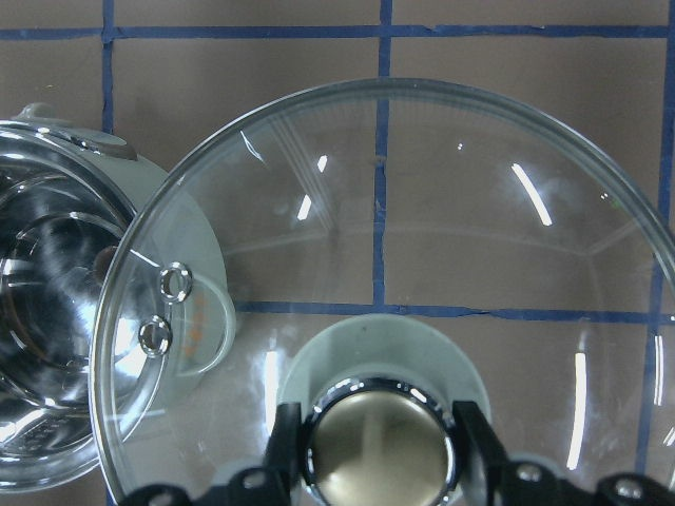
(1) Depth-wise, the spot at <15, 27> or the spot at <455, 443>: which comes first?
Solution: The spot at <455, 443>, I think.
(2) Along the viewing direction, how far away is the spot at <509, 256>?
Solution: It's roughly 423 mm from the lens.
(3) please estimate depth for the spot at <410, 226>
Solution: About 427 mm.
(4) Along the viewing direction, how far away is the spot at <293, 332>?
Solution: Estimated at 406 mm.
